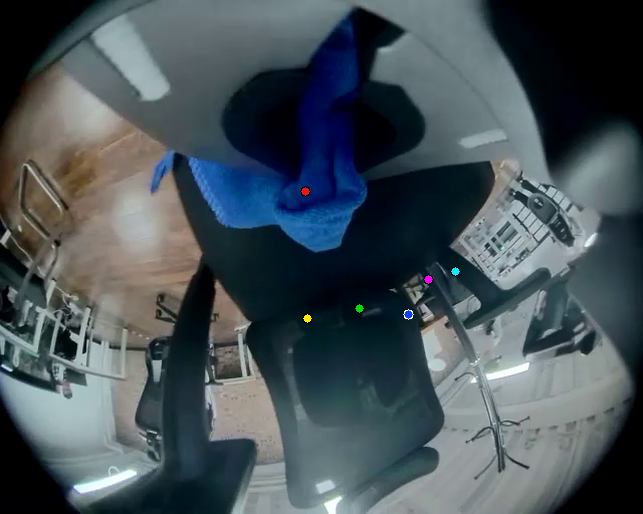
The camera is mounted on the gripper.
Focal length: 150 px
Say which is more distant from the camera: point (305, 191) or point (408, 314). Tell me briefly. Point (408, 314) is further.
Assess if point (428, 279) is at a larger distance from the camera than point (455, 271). Yes
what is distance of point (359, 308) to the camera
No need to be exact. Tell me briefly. Roughly 0.39m.
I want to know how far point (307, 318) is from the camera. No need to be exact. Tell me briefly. Somewhere near 0.34m.
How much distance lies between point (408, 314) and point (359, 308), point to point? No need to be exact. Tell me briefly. Approximately 0.17m.
